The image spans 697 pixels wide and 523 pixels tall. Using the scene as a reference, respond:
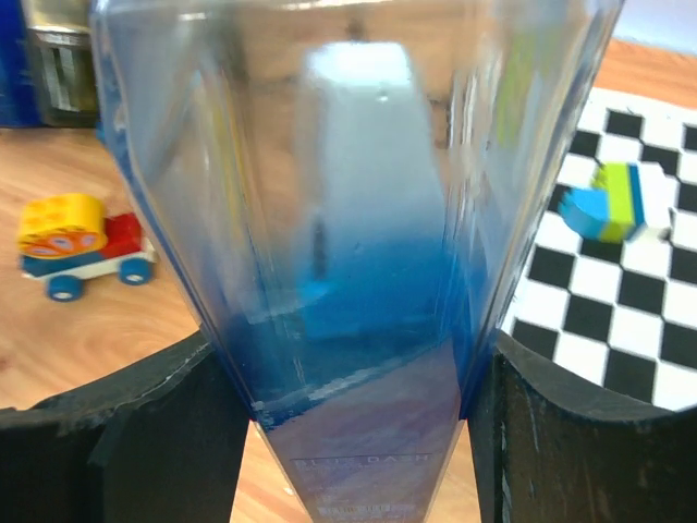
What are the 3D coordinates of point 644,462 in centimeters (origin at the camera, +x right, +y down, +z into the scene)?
(3.1, 2.1, 4.7)

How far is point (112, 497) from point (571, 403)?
7.0 centimetres

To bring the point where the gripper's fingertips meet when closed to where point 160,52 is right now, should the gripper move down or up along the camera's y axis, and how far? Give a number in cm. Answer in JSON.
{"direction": "up", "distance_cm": 4.5}

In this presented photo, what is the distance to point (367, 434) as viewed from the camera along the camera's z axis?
0.415 ft

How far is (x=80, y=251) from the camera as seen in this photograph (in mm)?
399

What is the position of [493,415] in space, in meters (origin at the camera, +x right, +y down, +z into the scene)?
(0.031, 0.033, 0.099)

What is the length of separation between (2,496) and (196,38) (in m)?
0.059

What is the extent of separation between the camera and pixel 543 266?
39.3cm

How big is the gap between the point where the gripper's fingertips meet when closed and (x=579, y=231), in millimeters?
323

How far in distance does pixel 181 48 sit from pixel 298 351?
0.063 m

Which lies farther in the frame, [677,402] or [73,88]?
[73,88]

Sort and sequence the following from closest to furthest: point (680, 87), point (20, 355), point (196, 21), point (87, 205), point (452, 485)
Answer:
point (196, 21) → point (452, 485) → point (87, 205) → point (20, 355) → point (680, 87)

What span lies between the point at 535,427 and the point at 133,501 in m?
0.064

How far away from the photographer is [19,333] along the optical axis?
0.428 m

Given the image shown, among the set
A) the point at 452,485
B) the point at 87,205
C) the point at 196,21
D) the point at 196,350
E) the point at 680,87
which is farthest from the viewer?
the point at 680,87

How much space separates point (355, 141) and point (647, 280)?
15.56 inches

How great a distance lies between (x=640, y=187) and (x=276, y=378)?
392 mm

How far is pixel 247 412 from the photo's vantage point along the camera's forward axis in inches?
5.06

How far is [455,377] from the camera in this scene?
4.37 inches

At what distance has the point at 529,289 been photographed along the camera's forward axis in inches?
15.12

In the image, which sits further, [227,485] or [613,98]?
[613,98]

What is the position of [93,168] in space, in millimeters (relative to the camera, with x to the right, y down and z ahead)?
(-272, -100, 515)

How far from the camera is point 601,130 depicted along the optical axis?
0.454 metres

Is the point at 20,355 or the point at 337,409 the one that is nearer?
the point at 337,409

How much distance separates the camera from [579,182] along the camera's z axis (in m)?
0.428

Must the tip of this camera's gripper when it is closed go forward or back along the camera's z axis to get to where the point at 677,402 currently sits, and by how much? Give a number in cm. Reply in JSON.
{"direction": "forward", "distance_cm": 17.8}

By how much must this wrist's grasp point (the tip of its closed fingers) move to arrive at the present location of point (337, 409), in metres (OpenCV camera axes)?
(-0.007, 0.020, -0.032)
